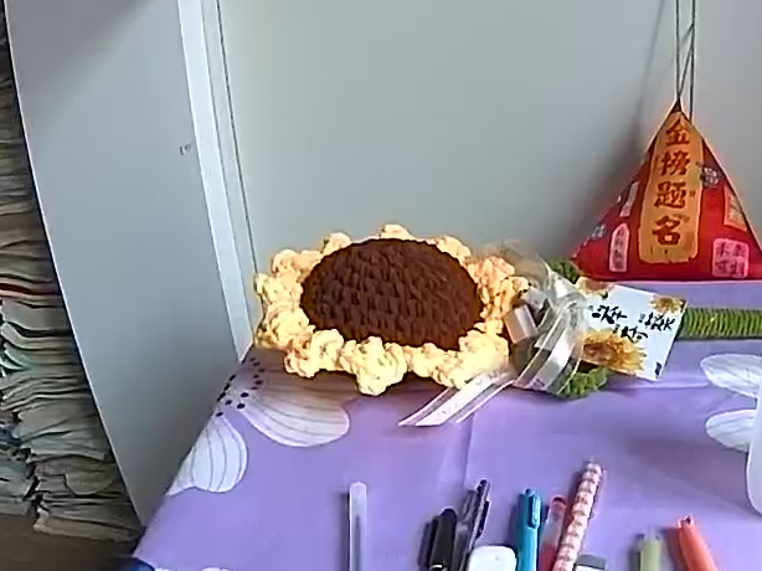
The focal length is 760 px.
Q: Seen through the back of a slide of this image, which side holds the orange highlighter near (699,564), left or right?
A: left
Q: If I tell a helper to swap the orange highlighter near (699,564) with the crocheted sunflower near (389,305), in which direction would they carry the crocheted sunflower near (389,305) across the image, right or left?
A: right
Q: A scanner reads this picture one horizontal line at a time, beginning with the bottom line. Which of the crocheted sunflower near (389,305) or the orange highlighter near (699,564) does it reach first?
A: the orange highlighter
